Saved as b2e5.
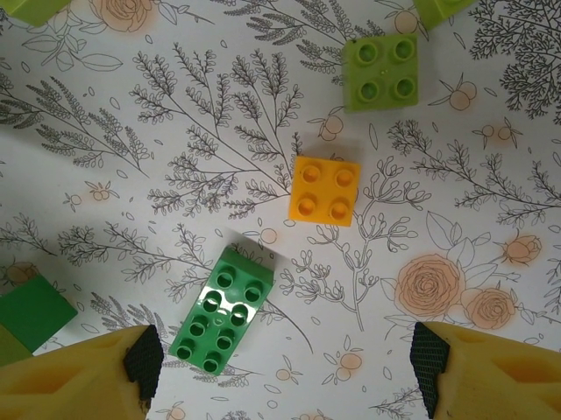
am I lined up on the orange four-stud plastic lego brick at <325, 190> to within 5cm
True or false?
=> true
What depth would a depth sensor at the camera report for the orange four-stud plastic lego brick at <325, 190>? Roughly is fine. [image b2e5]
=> The camera sees the orange four-stud plastic lego brick at <325, 190> at a depth of 17cm.
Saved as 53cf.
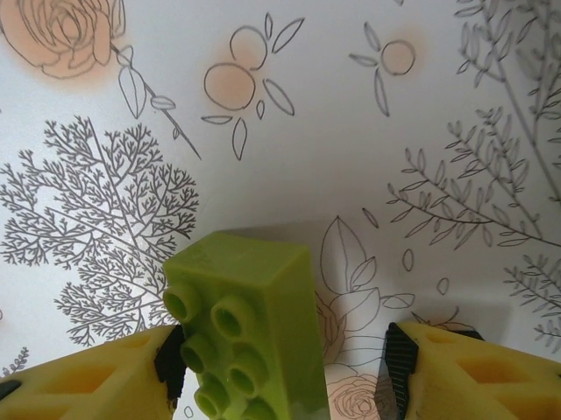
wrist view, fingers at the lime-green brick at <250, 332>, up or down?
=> In the wrist camera frame, the gripper points at the lime-green brick at <250, 332> by going up.
